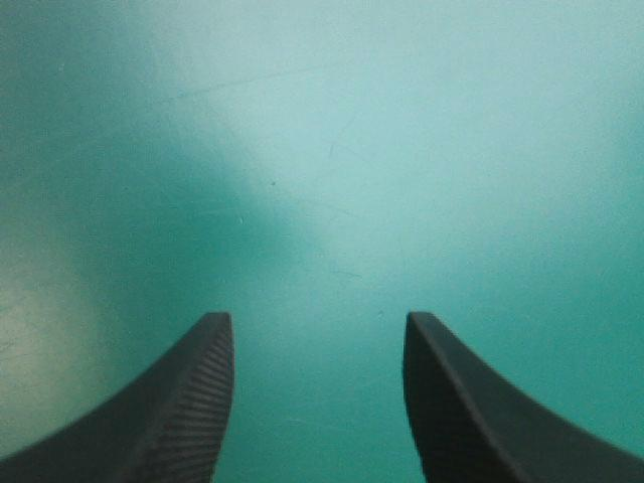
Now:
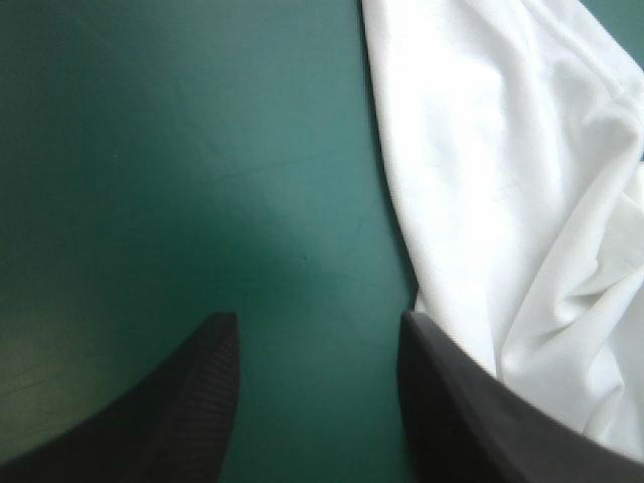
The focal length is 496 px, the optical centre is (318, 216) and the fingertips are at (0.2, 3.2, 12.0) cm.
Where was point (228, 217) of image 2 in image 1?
[190, 139]
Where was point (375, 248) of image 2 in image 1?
[349, 174]
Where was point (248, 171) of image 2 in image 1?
[210, 88]
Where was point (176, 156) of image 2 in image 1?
[128, 69]
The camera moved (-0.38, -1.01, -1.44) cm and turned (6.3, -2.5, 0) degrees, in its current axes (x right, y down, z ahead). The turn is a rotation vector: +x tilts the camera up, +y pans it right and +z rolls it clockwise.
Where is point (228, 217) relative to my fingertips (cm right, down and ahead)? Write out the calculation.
Same point in image 1: (190, 139)
Lens distortion: small
Without the rotation = (190, 139) rotated by (-6.3, 2.5, 0) degrees = (214, 195)
Shift in y = 195 - 217 = -22 px
Pixels from centre = 195 - 216 = -21 px
Depth = (focal length * move down - pixels from centre * move ahead) / shift = (496 * (-1.01) - (-21) * (-1.44)) / (-22) = (-500.96 - 30.24) / (-22) = -531.2 / (-22) = 24.1 cm
Right of the camera = (x - centre x) * depth / focal length = (228 - 318) * 24.1 / 496 = -4.4 cm
Down from the camera = (y - centre y) * depth / focal length = (217 - 216) * 24.1 / 496 = 0.0 cm
Offset = (right, down, depth) - fingertips = (-4.4, 0.0, 24.1) - (0.2, 3.2, 12.0) = (-4.6, -3.2, 12.1) cm
Between the fingers? no
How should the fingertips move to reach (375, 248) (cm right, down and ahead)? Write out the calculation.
Same point in image 1: (349, 174)
Lens distortion: small
Without the rotation = (349, 174) rotated by (-6.3, 2.5, 0) degrees = (371, 229)
Shift in y = 229 - 248 = -19 px
Pixels from centre = 229 - 216 = 13 px
Depth = (focal length * move down - pixels from centre * move ahead) / shift = (496 * (-1.01) - 13 * (-1.44)) / (-19) = (-500.96 - (-18.72)) / (-19) = -482.24 / (-19) = 25.4 cm
Right of the camera = (x - centre x) * depth / focal length = (375 - 318) * 25.4 / 496 = 2.9 cm
Down from the camera = (y - centre y) * depth / focal length = (248 - 216) * 25.4 / 496 = 1.6 cm
Offset = (right, down, depth) - fingertips = (2.9, 1.6, 25.4) - (0.2, 3.2, 12.0) = (2.7, -1.6, 13.4) cm
Between the fingers? no
